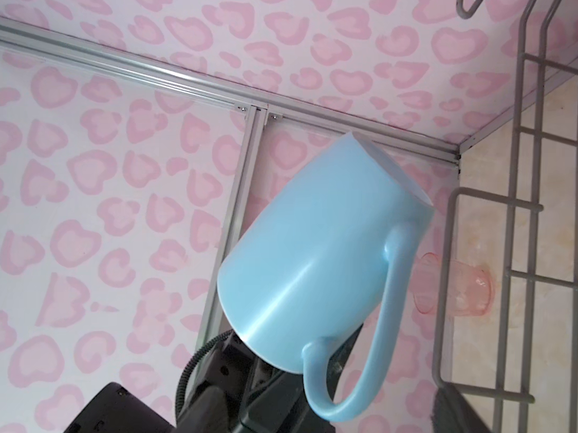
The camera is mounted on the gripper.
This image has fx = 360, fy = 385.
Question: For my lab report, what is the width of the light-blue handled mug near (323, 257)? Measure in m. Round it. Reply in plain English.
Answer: 0.11 m

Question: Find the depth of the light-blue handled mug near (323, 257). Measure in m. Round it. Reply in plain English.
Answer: I'd estimate 0.16 m.

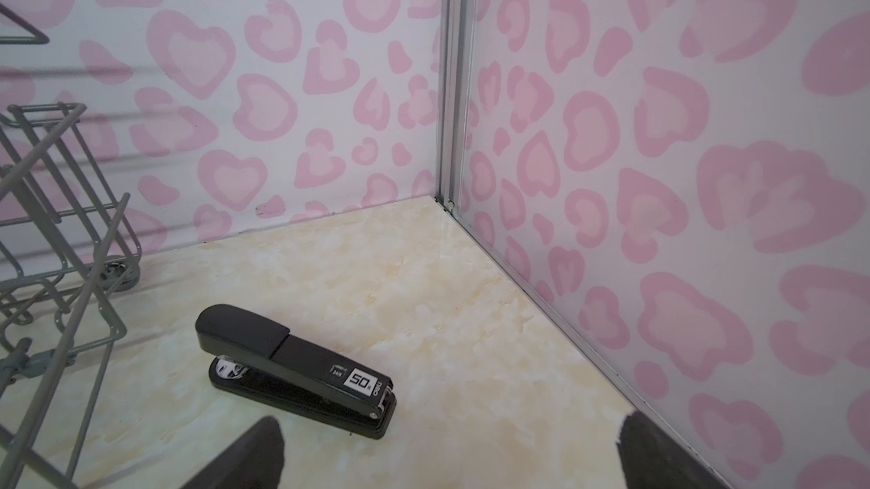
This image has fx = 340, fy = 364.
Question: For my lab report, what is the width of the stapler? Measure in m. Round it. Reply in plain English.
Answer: 0.06 m

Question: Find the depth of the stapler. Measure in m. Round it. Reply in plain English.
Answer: I'd estimate 0.24 m.

